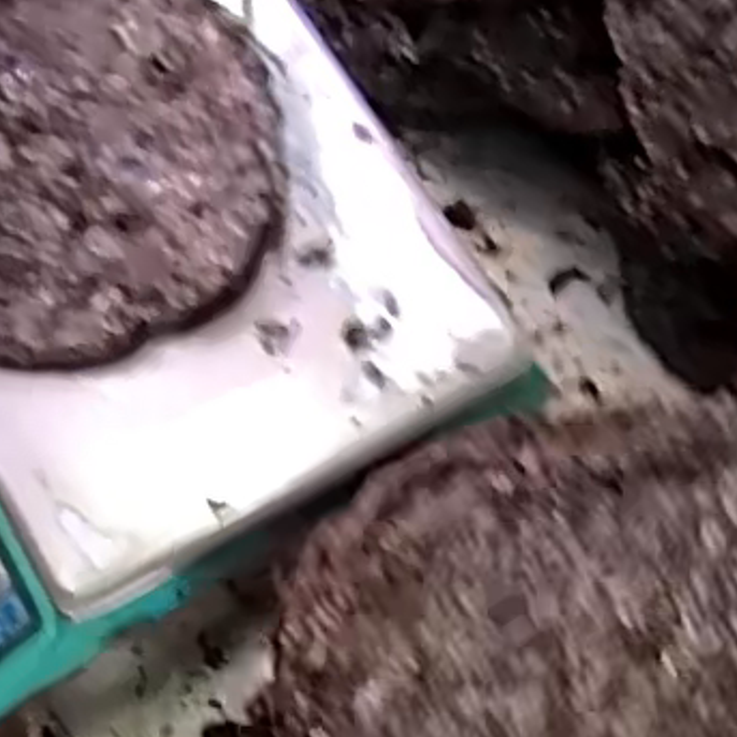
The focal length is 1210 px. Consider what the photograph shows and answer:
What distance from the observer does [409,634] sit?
13.76 inches

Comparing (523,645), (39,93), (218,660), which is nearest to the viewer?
(523,645)

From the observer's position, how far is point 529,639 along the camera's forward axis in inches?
13.84

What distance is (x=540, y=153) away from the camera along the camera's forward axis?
0.75 m

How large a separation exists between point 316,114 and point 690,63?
0.23 meters

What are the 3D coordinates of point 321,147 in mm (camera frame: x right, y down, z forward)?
(-22, -101, 563)

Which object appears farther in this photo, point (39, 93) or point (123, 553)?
point (39, 93)

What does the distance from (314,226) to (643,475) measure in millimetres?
224

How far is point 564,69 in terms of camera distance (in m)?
0.73

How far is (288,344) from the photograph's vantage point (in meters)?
0.53

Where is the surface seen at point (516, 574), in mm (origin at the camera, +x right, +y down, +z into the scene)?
(44, 61, 358)

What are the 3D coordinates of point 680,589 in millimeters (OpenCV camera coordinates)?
(90, 64, 355)

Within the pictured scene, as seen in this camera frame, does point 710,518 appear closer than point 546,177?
Yes

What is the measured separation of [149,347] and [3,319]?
0.209 feet

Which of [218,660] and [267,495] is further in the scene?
[218,660]

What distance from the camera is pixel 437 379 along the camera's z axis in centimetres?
52.1

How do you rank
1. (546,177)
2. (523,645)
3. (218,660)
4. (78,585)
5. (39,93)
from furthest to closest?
(546,177)
(218,660)
(39,93)
(78,585)
(523,645)

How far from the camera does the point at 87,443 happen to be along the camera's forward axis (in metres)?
0.51

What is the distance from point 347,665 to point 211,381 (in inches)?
7.97

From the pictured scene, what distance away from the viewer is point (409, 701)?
1.122 ft

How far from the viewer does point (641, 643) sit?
34.8 centimetres

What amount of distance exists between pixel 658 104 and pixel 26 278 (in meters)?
0.35

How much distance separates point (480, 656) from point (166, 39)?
341 mm
